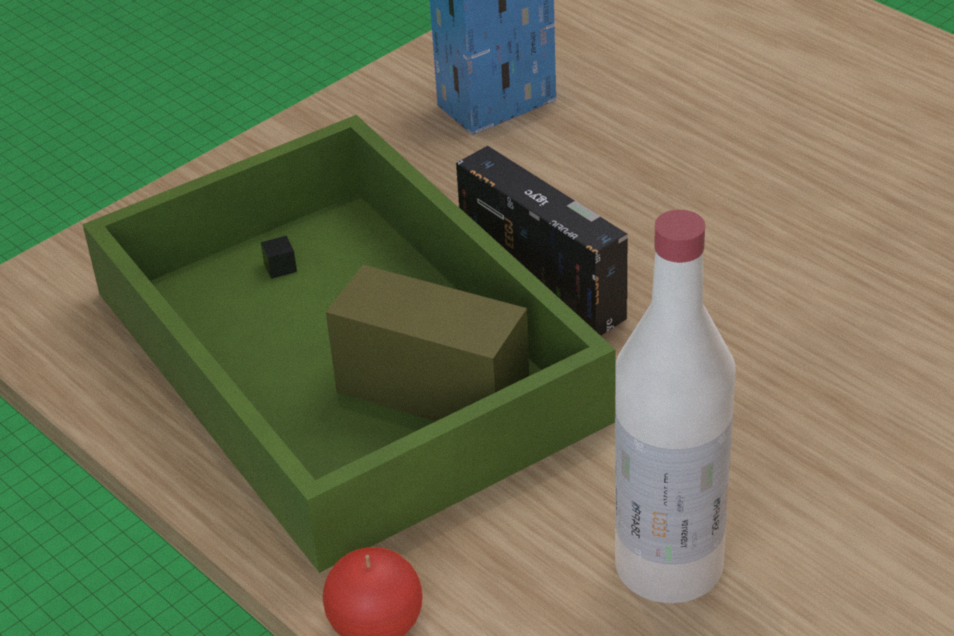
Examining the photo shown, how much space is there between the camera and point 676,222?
3.538 ft

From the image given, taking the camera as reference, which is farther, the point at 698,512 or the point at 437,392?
the point at 437,392

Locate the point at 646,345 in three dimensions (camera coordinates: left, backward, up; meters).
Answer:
(-0.105, -1.121, -0.017)

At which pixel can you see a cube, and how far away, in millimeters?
[279,257], 1516 millimeters

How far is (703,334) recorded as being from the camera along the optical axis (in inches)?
43.87

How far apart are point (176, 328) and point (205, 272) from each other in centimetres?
17.1

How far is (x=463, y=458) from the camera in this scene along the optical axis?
1302 mm

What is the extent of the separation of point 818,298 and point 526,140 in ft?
1.10

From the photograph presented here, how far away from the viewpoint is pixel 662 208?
1.58 m

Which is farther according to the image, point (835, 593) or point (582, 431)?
point (582, 431)

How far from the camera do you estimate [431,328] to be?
4.404ft

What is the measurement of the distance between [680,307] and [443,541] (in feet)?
0.98

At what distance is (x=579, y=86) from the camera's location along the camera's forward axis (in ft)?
5.67

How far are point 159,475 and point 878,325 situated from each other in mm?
580

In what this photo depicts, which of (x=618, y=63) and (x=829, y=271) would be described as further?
(x=618, y=63)

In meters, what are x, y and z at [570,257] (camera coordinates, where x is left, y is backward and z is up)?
(-0.074, -1.426, 0.048)

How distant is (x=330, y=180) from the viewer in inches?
62.42

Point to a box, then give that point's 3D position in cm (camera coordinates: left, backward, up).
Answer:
(548,235), at (-5.7, -143.5, 6.5)

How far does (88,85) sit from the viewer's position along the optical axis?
333.3 cm
